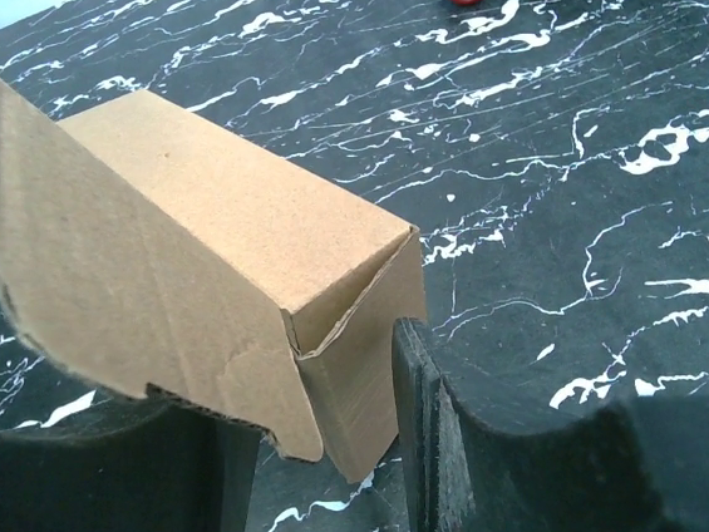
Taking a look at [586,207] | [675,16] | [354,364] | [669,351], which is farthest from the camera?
[675,16]

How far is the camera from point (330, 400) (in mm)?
148

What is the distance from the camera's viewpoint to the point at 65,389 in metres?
0.27

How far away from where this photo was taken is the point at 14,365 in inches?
11.22

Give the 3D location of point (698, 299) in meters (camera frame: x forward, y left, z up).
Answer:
(0.210, -0.148, -0.014)

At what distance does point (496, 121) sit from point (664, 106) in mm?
92

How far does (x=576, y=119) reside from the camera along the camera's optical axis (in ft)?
0.94

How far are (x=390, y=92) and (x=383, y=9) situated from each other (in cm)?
11.3

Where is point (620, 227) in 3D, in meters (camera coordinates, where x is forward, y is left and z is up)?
(0.239, -0.130, 0.019)

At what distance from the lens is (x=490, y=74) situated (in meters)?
0.33

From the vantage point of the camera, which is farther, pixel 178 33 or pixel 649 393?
pixel 178 33

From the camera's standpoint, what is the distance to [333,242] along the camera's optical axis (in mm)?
146

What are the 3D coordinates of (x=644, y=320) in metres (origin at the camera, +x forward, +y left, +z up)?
(0.210, -0.125, -0.024)

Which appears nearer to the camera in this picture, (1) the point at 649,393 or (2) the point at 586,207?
(1) the point at 649,393

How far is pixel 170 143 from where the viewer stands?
20.5 centimetres

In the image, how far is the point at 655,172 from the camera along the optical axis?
252mm

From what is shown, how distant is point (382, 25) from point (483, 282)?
0.26 meters

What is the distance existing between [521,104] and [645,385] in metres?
0.18

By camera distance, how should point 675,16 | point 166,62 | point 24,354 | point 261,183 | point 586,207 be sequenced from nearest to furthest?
point 261,183 < point 586,207 < point 24,354 < point 675,16 < point 166,62

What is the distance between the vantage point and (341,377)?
5.75 inches

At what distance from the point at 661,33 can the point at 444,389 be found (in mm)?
333

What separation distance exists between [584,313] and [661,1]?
0.810ft

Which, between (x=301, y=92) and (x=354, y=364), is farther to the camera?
(x=301, y=92)
